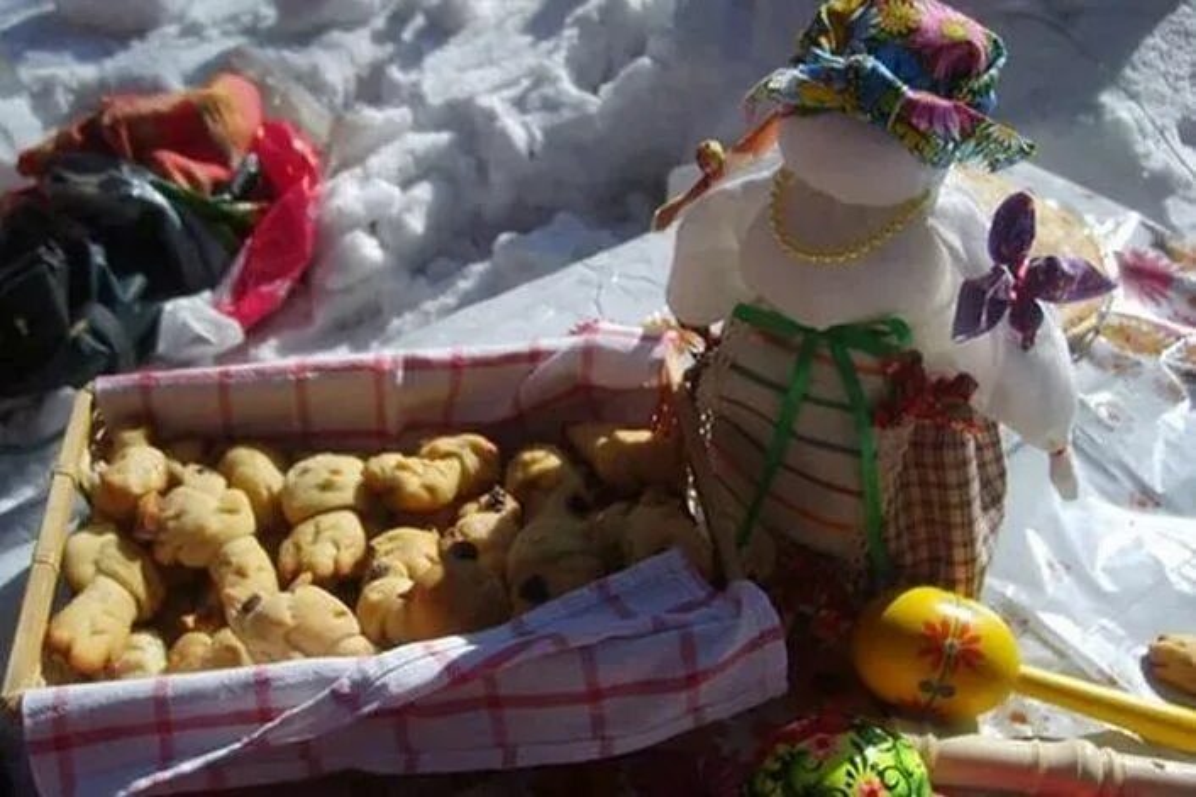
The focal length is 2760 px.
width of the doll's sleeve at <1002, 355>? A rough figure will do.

6 cm

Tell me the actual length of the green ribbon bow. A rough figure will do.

13 cm

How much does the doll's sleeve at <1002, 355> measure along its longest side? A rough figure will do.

14 cm

